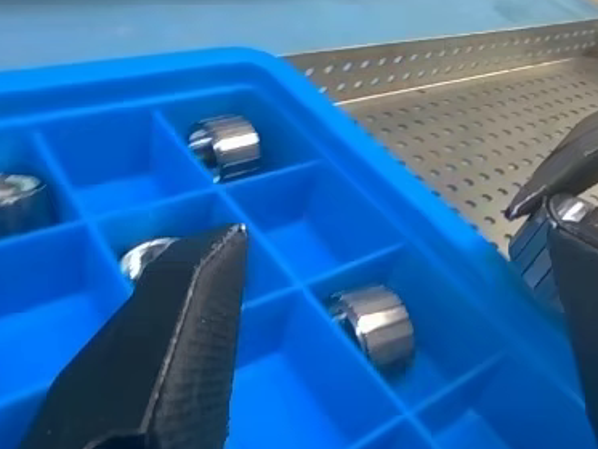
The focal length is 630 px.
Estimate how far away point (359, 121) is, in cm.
38.8
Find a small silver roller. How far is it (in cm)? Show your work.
Position in the image: (372, 316)
Edge pixels: (353, 291), (409, 363)
Apparent span = sqrt((409 - 353)**2 + (363 - 291)**2) = 91 px
True span ~ 3.2 cm
Depth = focal length * true span / apparent span = 630 * 3.2 / 91 = 22.2 cm
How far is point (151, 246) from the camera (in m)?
0.23
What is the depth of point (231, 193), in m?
0.26
